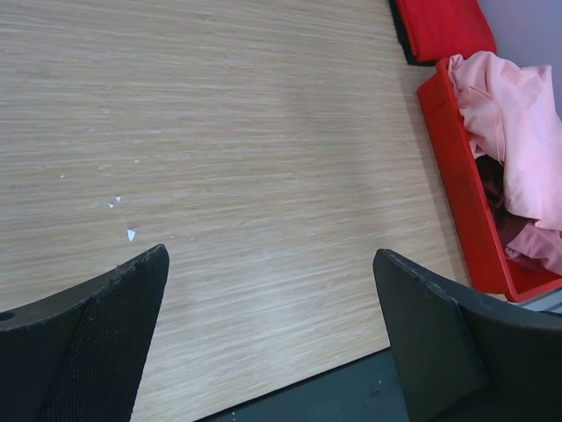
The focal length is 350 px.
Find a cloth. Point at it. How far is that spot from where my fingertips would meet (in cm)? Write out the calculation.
Where the fingertips would meet: at (274, 255), depth ≈ 14.9 cm
Cloth: at (504, 98), depth ≈ 56.2 cm
Ahead = object depth − fingertip depth = 56.2 − 14.9 = 41.3 cm
Right of the fingertips ≈ 37.0 cm
Down from the fingertips ≈ -20.6 cm
Straight-line distance = √(ahead² + right² + down²) = √(41.3² + 37.0² + (-20.6)²) = 59.2 cm
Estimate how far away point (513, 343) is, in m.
0.06
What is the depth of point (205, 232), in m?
0.44
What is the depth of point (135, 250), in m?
0.40
